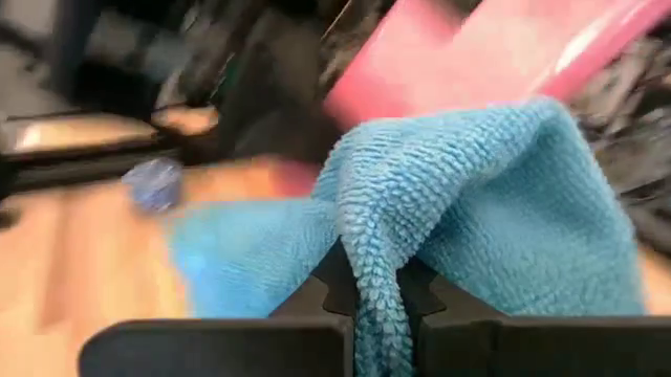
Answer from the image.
The cloth at (373, 266) appears at a camera distance of 70 mm.
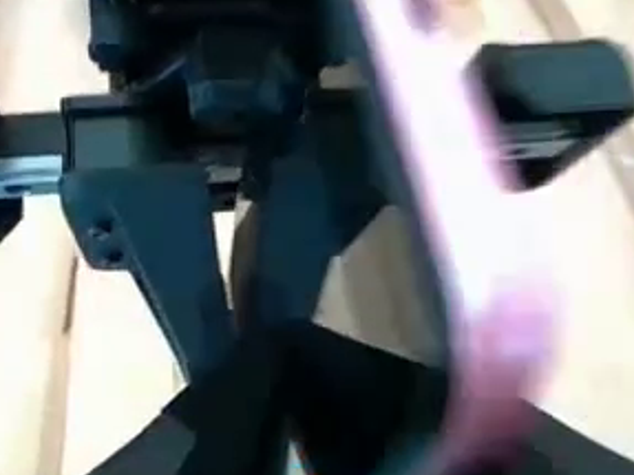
The surface at (617, 32) appears at a camera distance of 402 mm.
